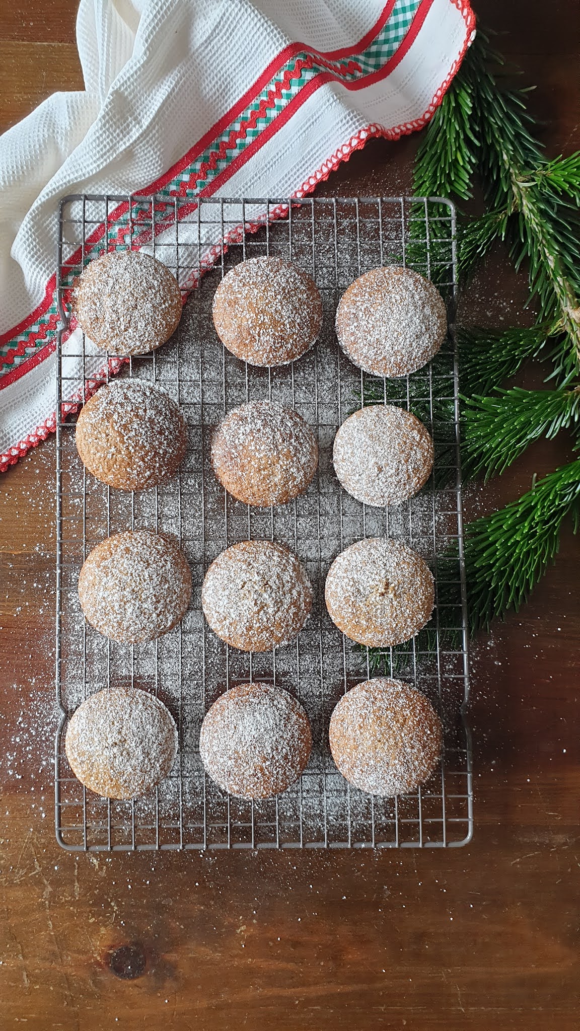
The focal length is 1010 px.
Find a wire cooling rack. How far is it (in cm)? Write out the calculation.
Location: (292, 526)
Endpoints: (251, 201), (272, 845)
Span in pixels = sqrt((272 - 251)^2 + (845 - 201)^2) = 644 px
Physical span ≈ 40.9 cm
Distance from the camera = focal length * physical span / span in pixels = 1010 * 40.9 / 644 = 64.1 cm
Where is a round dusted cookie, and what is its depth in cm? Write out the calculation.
Location: (385, 737)
Endpoints: (359, 683), (412, 790)
Span in pixels = sqrt((412 - 359)^2 + (790 - 683)^2) = 119 px
Physical span ≈ 7.0 cm
Distance from the camera = focal length * physical span / span in pixels = 1010 * 7.0 / 119 = 59.4 cm
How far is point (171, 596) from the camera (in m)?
0.604
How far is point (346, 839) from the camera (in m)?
0.637
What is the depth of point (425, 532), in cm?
64.5
